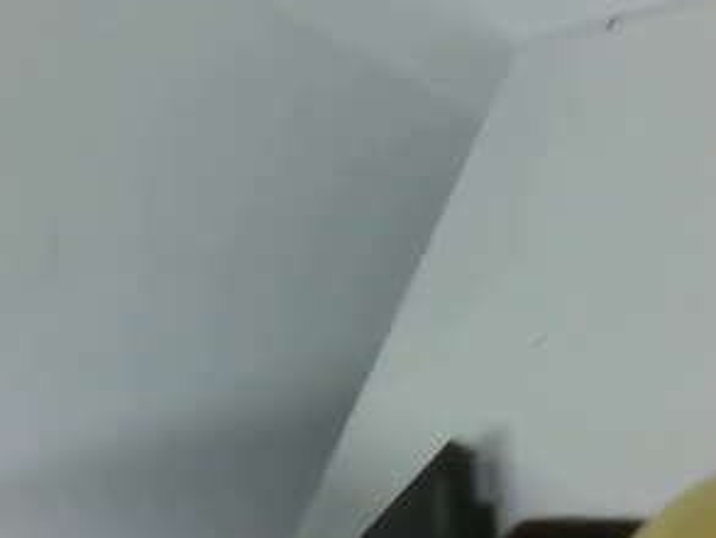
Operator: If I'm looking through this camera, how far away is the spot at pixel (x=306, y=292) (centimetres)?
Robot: about 120.8 centimetres
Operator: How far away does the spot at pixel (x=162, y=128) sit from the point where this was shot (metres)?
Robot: about 1.146 metres
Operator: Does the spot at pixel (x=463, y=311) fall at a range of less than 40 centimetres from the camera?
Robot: no
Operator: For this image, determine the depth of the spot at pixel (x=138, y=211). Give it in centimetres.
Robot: about 114.0 centimetres
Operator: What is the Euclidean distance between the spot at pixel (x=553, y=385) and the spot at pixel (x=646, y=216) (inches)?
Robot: about 4.6 inches
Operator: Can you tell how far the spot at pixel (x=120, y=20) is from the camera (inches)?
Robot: about 44.4 inches
